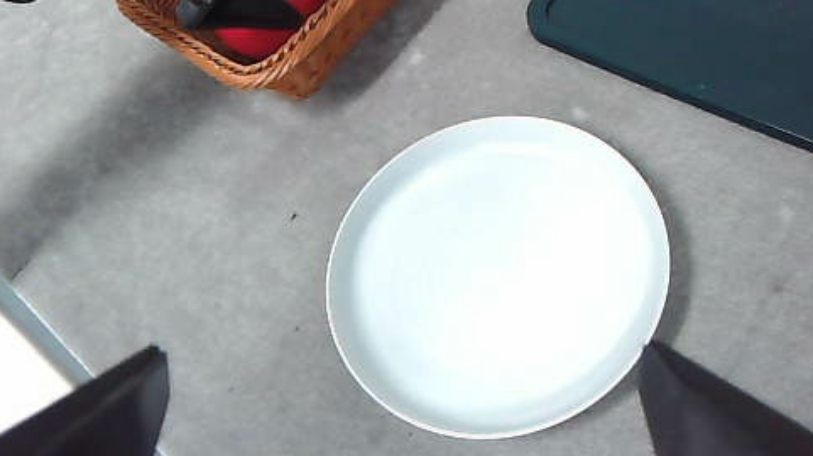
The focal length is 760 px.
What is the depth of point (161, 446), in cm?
43.6
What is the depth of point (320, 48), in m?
0.504
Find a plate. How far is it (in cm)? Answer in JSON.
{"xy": [497, 272], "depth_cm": 41.7}
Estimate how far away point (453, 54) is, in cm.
51.0
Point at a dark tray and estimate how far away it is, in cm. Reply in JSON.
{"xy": [771, 5], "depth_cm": 44.1}
